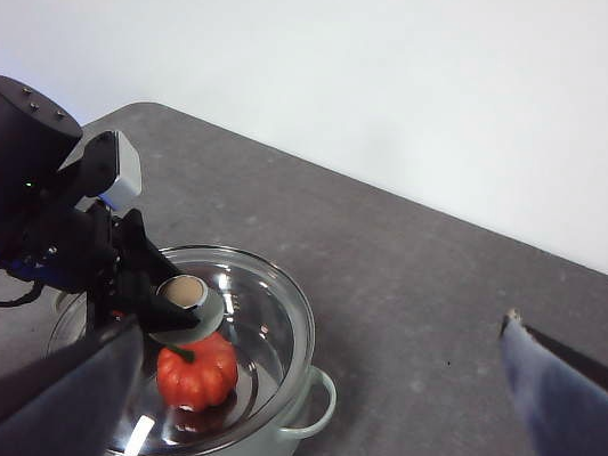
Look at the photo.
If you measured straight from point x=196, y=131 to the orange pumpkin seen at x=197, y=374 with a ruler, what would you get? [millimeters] I'd say 649 mm.
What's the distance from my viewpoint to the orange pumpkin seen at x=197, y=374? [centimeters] It's 49.4 cm away.
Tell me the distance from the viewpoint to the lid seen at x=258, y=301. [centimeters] It's roughly 56.3 cm from the lens.
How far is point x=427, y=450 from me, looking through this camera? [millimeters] 556 mm or so.
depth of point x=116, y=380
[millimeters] 114 mm, roughly.
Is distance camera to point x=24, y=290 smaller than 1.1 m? yes
